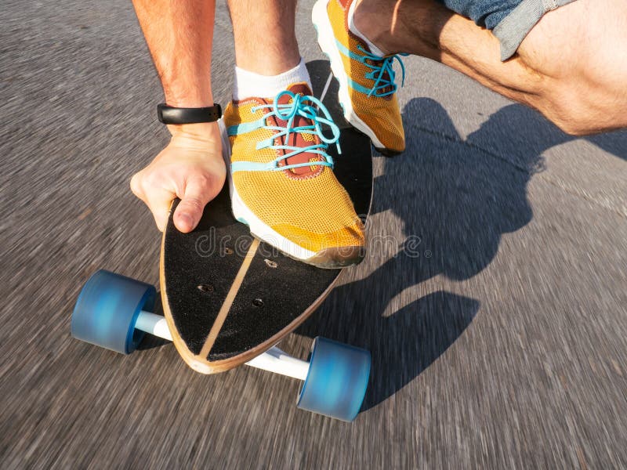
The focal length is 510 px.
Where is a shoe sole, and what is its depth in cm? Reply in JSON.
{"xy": [277, 239], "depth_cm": 51.1}
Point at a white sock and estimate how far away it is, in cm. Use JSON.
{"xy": [267, 82], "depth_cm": 56.2}
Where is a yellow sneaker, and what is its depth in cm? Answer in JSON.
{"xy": [291, 178], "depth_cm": 52.8}
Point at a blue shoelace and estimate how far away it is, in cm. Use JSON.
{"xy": [289, 116], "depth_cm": 55.2}
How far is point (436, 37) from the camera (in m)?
0.684
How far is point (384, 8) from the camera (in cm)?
71.7
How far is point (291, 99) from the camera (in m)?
0.566
